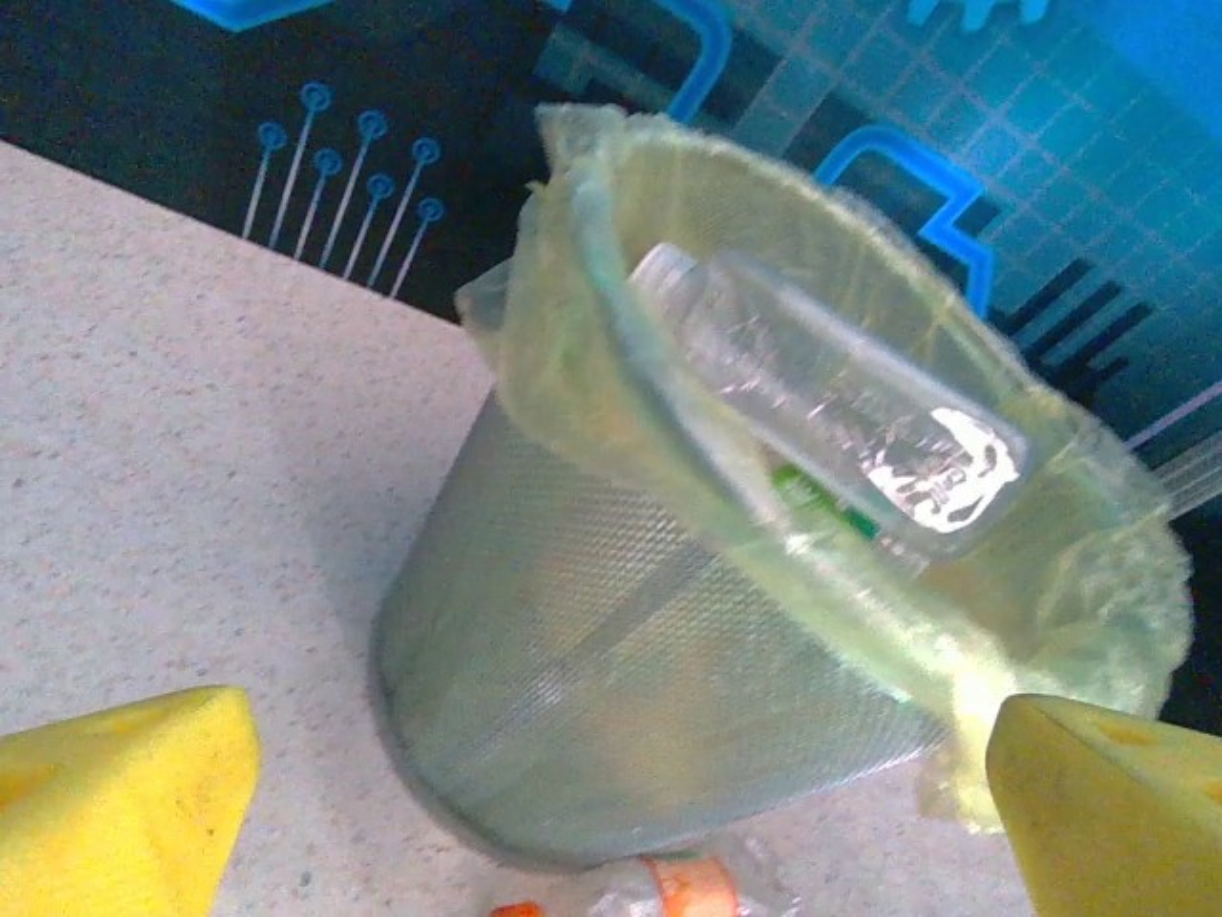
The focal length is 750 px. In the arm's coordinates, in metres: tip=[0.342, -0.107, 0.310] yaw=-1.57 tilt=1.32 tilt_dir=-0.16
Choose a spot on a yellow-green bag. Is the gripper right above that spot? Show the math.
Yellow-green bag: at (1070, 574)
Spot straight below the gripper: below the picture
Offset right in the picture ≈ 0.225 m
Offset up in the picture ≈ 0.135 m
Picture right, in the arm's axes = (cos(yaw), sin(yaw)) = (cos(-1.57), sin(-1.57)) = (0.001, -1.000)
Picture up, in the arm's axes = (-sin(yaw), cos(yaw)) = (1.000, 0.001)
Move = offset right × picture right + offset up × picture up = 0.225 × (0.001, -1.000) + 0.135 × (1.000, 0.001) = (0.135, -0.225) m
Target = tip + move = (0.342, -0.107) + (0.135, -0.225) = (0.477, -0.332) m
Distance to move = √(0.135² + (-0.225)²) = 0.262 m
Lined up (within 0.02 m)? 0.262 ≥ 0.02, so no
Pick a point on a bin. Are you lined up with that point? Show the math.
Bin: at (611, 650)
Spot straight below the gripper: below the picture
Offset right in the picture ≈ 0.062 m
Offset up in the picture ≈ 0.087 m
Picture right, in the arm's axes = (cos(yaw), sin(yaw)) = (cos(-1.57), sin(-1.57)) = (0.001, -1.000)
Picture up, in the arm's axes = (-sin(yaw), cos(yaw)) = (1.000, 0.001)
Move = offset right × picture right + offset up × picture up = 0.062 × (0.001, -1.000) + 0.087 × (1.000, 0.001) = (0.087, -0.062) m
Target = tip + move = (0.342, -0.107) + (0.087, -0.062) = (0.429, -0.169) m
Distance to move = √(0.087² + (-0.062)²) = 0.107 m
Lined up (within 0.02 m)? 0.107 ≥ 0.02, so no
